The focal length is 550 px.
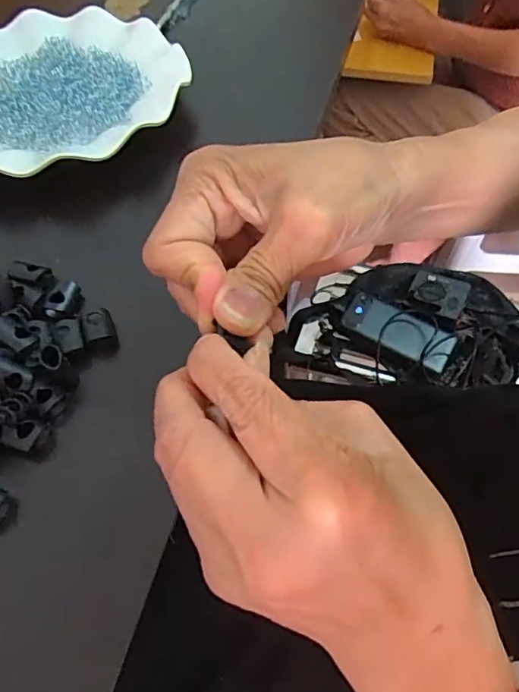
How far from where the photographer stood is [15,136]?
34.9 cm

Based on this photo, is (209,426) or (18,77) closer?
(209,426)

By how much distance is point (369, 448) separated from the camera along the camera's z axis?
175mm

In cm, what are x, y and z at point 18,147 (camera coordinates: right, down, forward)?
(-15.5, -12.8, 34.7)

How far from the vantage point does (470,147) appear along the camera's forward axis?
27.2 cm

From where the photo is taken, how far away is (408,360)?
74.8cm

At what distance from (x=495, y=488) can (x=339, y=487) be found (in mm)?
161

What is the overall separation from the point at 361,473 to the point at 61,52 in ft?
1.295

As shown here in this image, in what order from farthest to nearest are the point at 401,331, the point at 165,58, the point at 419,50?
1. the point at 419,50
2. the point at 401,331
3. the point at 165,58

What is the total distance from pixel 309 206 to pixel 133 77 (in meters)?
0.248

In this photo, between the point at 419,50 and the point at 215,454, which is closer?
the point at 215,454

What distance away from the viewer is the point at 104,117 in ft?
1.160

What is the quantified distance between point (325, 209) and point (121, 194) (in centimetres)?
19.6

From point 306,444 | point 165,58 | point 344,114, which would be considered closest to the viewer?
point 306,444

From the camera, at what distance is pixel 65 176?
322 mm

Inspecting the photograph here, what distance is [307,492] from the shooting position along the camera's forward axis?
0.451ft

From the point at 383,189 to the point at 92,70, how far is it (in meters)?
0.275

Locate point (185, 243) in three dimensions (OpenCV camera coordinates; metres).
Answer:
(-0.028, -0.039, 0.208)

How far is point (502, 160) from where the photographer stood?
11.67 inches

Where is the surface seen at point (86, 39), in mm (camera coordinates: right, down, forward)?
(-130, -231, 400)

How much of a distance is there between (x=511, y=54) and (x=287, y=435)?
84.6 cm

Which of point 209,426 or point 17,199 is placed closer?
point 209,426

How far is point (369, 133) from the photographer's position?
0.937 metres
